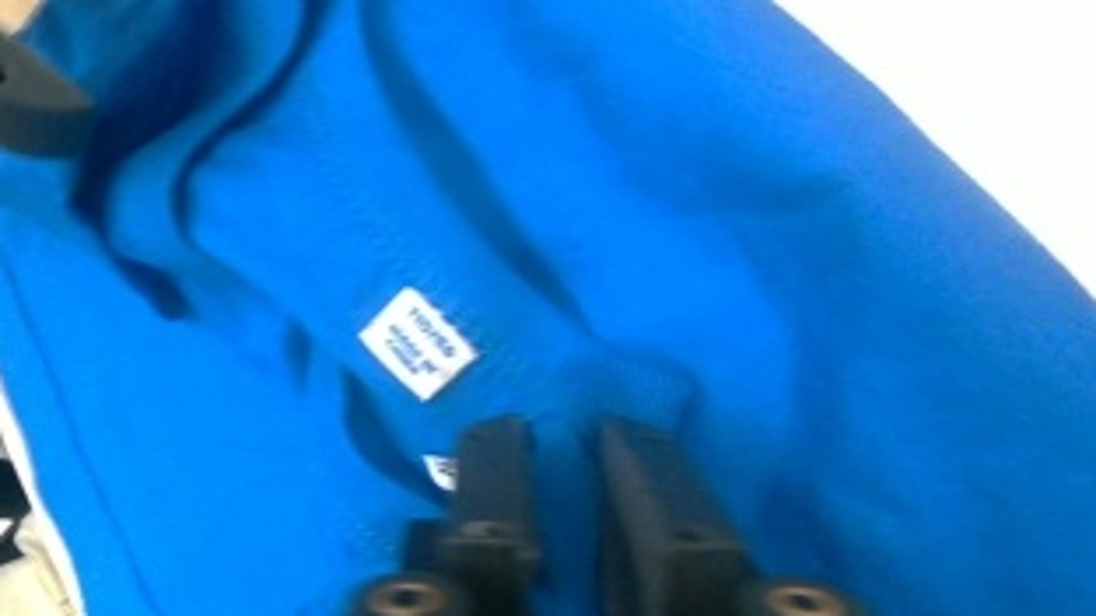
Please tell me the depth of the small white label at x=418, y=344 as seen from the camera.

12.8cm.

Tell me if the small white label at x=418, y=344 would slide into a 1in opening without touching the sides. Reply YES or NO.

YES.

